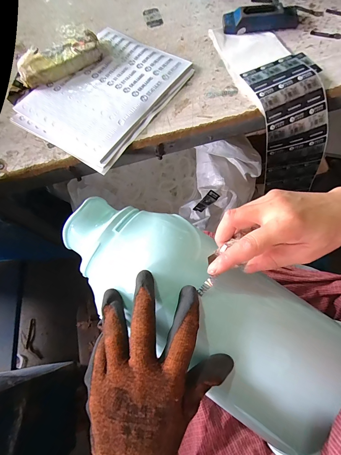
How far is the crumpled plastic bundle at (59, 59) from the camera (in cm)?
44.4
